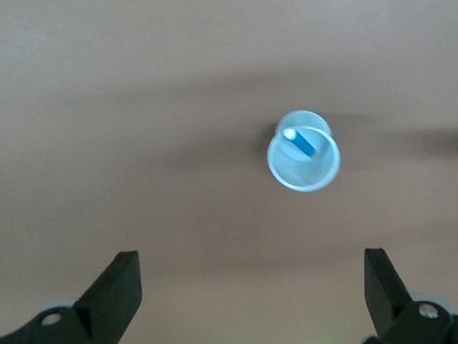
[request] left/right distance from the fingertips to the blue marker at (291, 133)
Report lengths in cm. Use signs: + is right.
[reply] 3.1
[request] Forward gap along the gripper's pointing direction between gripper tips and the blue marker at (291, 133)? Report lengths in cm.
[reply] 31.9
